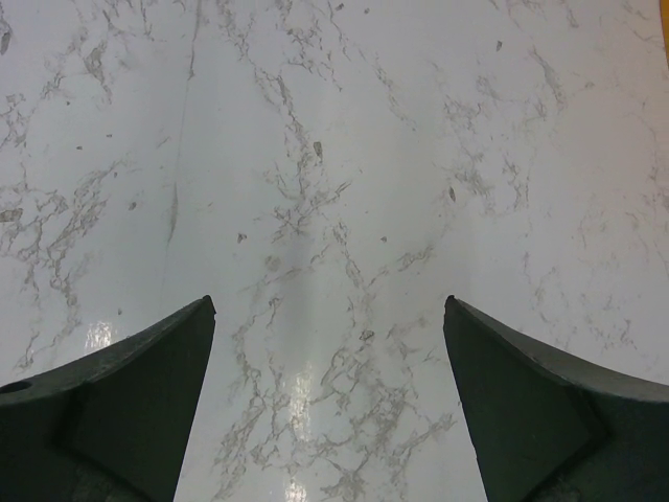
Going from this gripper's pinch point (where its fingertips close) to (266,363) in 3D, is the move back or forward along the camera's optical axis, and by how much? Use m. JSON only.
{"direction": "forward", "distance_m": 0.163}

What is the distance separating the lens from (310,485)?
304 millimetres

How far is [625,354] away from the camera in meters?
0.387

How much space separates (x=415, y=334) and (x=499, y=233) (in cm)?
12.5

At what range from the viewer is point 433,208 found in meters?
0.366

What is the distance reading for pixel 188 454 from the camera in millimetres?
289

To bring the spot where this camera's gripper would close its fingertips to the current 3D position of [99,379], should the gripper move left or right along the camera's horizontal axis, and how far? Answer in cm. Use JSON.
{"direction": "left", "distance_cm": 4.4}

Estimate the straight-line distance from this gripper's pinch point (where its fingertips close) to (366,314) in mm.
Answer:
192

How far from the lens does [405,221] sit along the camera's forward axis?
14.09 inches

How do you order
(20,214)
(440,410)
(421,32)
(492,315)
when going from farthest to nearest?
(421,32) > (492,315) > (440,410) > (20,214)

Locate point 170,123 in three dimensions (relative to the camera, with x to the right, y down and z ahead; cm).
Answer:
(-13.0, -10.2, 32.6)

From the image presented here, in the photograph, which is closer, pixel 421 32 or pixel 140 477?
pixel 140 477

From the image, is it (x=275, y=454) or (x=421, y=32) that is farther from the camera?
(x=421, y=32)

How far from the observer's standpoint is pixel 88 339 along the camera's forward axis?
0.287 metres

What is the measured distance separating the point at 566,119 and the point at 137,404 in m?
0.468

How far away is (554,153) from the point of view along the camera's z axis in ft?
1.340

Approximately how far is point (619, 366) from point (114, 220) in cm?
46.2

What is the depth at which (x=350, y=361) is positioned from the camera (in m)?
0.327

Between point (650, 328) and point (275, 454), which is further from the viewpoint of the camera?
point (650, 328)

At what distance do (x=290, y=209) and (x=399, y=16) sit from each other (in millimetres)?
227

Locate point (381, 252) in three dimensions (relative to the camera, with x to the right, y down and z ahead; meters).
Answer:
(0.041, 0.001, 0.348)

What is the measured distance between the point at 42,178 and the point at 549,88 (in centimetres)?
47.1

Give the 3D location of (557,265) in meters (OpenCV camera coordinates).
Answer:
(0.214, 0.013, 0.386)

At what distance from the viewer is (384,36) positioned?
38.6 centimetres

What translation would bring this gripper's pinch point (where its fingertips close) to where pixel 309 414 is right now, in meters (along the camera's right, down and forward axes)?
(-0.015, 0.104, 0.164)

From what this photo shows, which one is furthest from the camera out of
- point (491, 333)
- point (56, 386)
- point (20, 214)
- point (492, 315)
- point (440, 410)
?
point (492, 315)

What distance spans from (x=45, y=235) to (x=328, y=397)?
0.790ft
